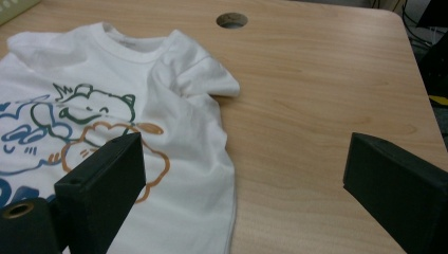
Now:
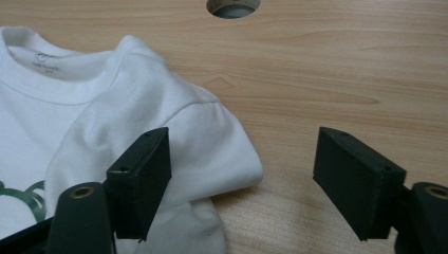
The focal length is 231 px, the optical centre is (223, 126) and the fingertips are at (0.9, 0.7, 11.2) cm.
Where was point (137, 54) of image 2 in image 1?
[183, 36]
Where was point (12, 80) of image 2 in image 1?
[109, 49]
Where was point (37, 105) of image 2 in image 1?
[123, 62]
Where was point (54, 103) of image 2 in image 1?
[132, 61]
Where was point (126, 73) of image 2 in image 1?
[176, 46]
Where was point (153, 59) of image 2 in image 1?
[191, 39]
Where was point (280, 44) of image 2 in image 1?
[255, 43]
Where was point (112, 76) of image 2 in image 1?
[166, 49]
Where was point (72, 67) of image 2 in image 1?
[142, 44]
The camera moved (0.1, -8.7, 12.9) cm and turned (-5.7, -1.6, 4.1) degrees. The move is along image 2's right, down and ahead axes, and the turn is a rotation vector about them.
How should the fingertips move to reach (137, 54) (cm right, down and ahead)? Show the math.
Same point in image 1: (183, 36)
Lens distortion: small
Corrected for the turn = (183, 36) rotated by (5.7, 1.6, -4.1) degrees = (181, 12)
Parallax in x = 181 - 137 = 44 px
Pixels from centre = 181 - 223 = -42 px
Depth = (focal length * move right - pixels from centre * move ahead) / parallax = (231 * 0.1 - (-42) * 12.9) / 44 = (23.1 - (-541.8)) / 44 = 564.9 / 44 = 12.8 cm
Right of the camera = (x - centre x) * depth / focal length = (137 - 223) * 12.8 / 231 = -4.8 cm
Down from the camera = (y - centre y) * depth / focal length = (54 - 126) * 12.8 / 231 = -4.0 cm
From the fingertips = (right, down, depth) - fingertips = (-4.8, -4.0, 12.8) - (0.9, 0.7, 11.2) = (-5.7, -4.7, 1.6) cm
Would closing now pinch that exact spot? no
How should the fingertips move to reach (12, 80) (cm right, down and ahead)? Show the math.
Same point in image 1: (109, 49)
Lens distortion: small
Corrected for the turn = (109, 49) rotated by (5.7, 1.6, -4.1) degrees = (107, 32)
Parallax in x = 107 - 12 = 95 px
Pixels from centre = 107 - 223 = -116 px
Depth = (focal length * move right - pixels from centre * move ahead) / parallax = (231 * 0.1 - (-116) * 12.9) / 95 = (23.1 - (-1496.4)) / 95 = 1519.5 / 95 = 16.0 cm
Right of the camera ≈ -14.8 cm
Down from the camera ≈ -3.2 cm
From the fingertips = (right, down, depth) - fingertips = (-14.8, -3.2, 16.0) - (0.9, 0.7, 11.2) = (-15.7, -3.9, 4.8) cm
Would closing now pinch that exact spot? no
